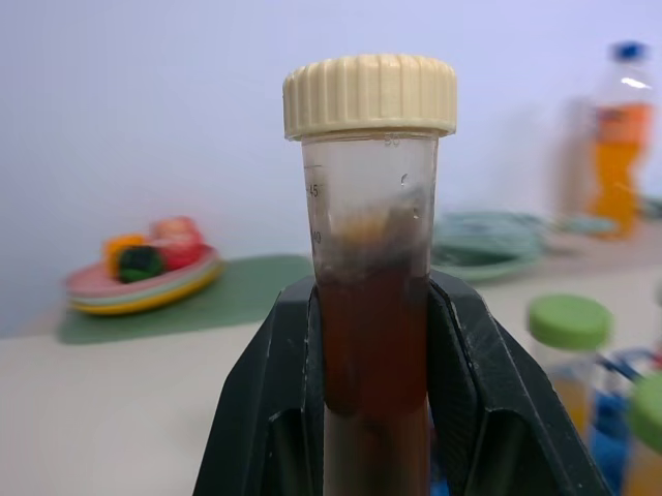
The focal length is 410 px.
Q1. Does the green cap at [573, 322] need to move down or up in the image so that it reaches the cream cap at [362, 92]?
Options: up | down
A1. up

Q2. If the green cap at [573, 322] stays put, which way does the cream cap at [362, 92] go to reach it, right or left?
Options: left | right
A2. right

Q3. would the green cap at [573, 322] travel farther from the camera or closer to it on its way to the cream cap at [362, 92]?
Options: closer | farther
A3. closer

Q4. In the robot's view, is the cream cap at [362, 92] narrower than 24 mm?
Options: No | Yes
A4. Yes

